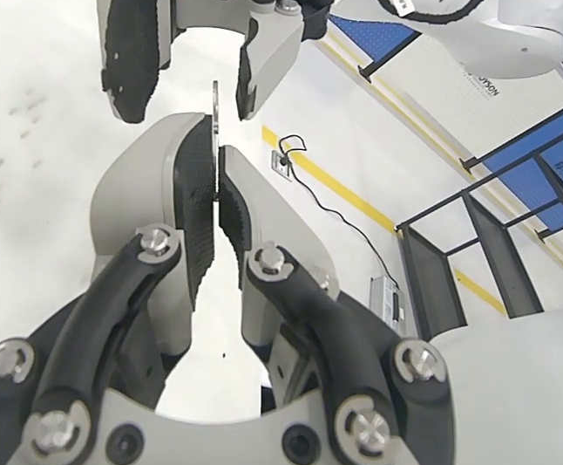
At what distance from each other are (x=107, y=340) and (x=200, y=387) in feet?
0.736

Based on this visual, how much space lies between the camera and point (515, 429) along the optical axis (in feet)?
1.181

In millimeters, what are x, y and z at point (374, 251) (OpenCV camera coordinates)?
(466, 90, 2247)

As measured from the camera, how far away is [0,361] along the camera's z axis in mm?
71

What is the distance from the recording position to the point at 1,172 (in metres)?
0.223

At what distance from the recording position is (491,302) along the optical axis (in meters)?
3.121

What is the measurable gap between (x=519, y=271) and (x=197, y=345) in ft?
7.273

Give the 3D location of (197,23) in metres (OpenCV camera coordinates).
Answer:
(-0.039, -0.098, 0.182)

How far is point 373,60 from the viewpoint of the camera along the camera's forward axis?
3514 mm

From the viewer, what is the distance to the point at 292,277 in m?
0.089

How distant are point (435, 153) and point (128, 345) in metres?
4.287

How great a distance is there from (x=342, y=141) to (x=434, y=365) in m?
2.705

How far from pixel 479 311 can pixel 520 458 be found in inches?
108.51

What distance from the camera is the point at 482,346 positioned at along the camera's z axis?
415 mm

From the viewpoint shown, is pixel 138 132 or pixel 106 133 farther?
pixel 138 132

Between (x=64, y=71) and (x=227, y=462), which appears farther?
(x=64, y=71)

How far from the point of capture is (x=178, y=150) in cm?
10.0

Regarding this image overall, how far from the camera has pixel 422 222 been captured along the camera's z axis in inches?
109.27

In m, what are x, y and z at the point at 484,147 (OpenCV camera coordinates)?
(2.060, -0.864, 4.427)

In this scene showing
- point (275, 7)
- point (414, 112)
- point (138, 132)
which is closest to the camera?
point (275, 7)

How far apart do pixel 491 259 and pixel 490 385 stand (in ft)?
5.798

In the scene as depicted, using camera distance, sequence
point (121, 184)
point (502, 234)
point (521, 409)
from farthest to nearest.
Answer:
point (502, 234), point (521, 409), point (121, 184)
